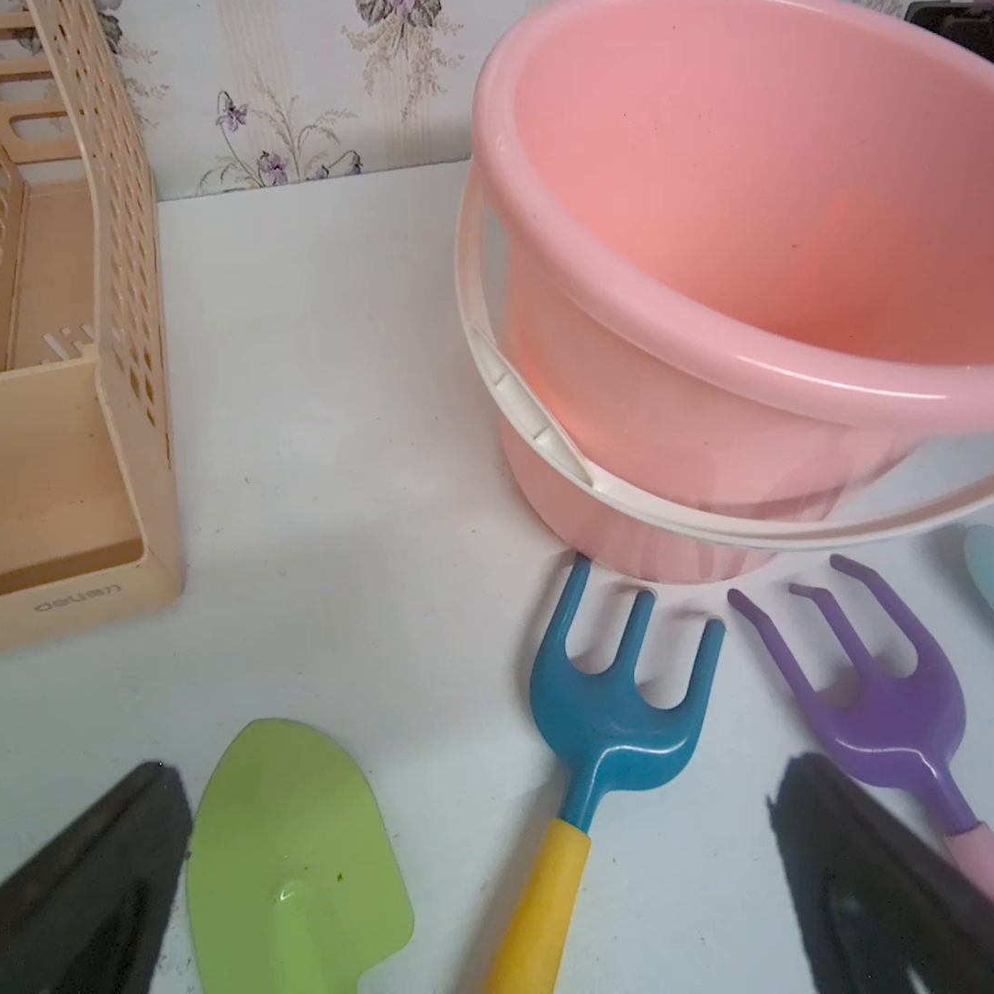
To aim at the green shovel near (291, 853), where should the TCP go, across and up or down? -> left: 7.2 cm, down: 14.6 cm
Distance the end effector must still advance to draw level with the green shovel near (291, 853)? -> 7.7 cm
Looking at this frame, how far are the fingertips from the blue fork near (617, 711)? -> 17.7 cm
